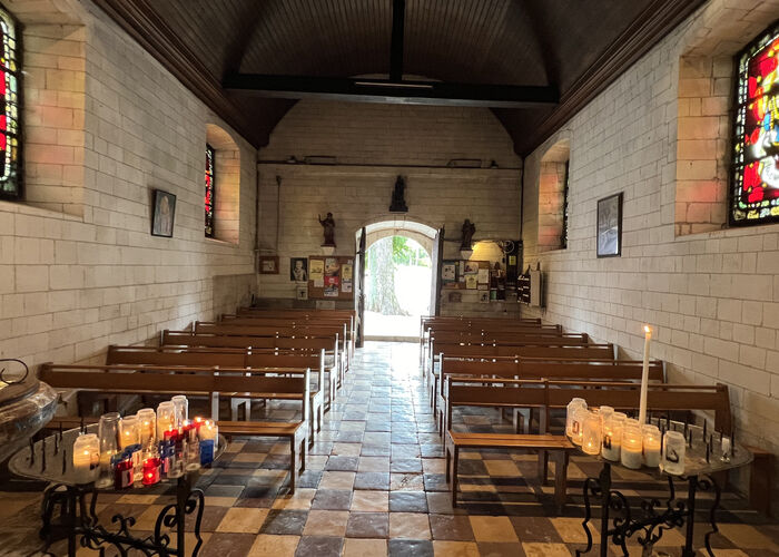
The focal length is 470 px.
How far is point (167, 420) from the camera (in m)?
2.188
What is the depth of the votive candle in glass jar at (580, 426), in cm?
227.1
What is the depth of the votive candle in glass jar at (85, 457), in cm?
188.8
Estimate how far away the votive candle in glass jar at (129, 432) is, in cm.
209.2
